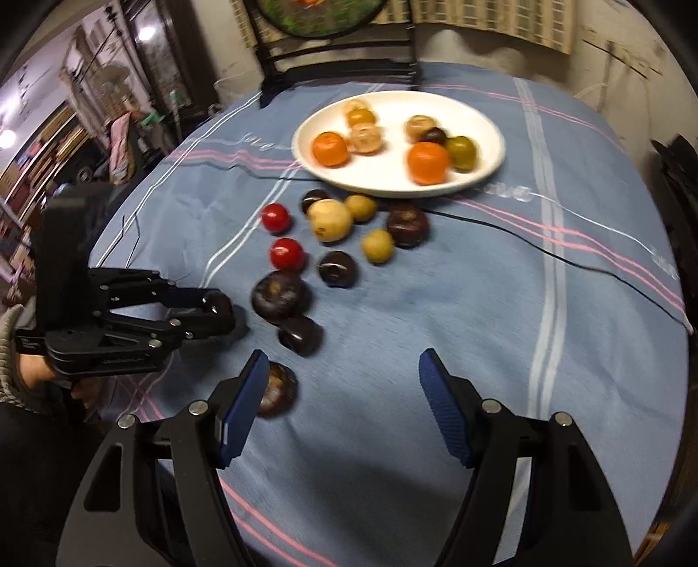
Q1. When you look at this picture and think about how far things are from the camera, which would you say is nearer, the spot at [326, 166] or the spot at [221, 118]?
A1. The spot at [326, 166] is closer to the camera.

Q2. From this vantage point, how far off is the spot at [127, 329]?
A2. Estimated at 4.8 inches.

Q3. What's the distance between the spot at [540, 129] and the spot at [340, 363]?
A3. Roughly 16.7 inches.

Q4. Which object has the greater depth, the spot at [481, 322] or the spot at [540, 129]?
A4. I think the spot at [540, 129].

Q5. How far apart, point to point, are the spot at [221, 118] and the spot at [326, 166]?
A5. It comes to 16.5 inches.

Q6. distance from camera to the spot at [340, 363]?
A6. The camera is 7.2 inches from the spot at [340, 363].

